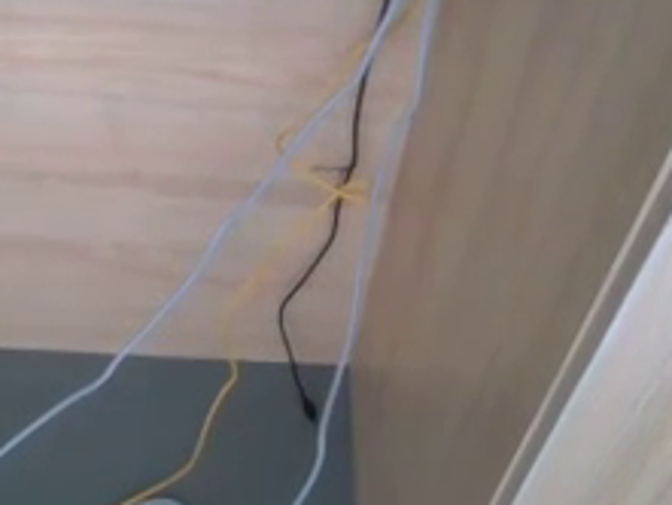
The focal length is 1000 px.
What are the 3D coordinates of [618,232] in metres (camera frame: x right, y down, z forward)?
(0.145, -0.010, 0.553)

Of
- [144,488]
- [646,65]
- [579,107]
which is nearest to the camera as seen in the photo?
[646,65]

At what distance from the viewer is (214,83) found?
3.460 ft

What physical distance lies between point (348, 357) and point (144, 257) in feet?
0.997

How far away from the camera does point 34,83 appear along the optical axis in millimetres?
1046

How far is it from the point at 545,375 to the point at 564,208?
102mm

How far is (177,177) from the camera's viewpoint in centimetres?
114.8

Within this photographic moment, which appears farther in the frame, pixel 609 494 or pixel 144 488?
pixel 144 488

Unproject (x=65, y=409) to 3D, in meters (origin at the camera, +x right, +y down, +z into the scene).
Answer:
(-0.348, 0.201, 1.292)

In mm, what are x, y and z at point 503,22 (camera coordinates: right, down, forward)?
(121, -169, 776)

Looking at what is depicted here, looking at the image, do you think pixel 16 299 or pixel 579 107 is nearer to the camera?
pixel 579 107

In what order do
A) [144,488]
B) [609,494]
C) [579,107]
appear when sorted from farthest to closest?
1. [144,488]
2. [609,494]
3. [579,107]

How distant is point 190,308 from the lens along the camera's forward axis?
4.294 feet

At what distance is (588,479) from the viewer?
0.674 m

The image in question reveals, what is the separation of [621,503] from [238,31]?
0.569m

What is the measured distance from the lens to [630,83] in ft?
1.803

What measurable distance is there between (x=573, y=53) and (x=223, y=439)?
80.0 centimetres

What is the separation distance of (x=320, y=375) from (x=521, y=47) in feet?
2.372

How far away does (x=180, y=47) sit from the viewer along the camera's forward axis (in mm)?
1021

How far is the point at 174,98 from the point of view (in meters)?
1.067

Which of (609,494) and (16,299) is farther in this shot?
(16,299)

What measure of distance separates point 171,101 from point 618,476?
609 mm

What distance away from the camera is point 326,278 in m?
1.269
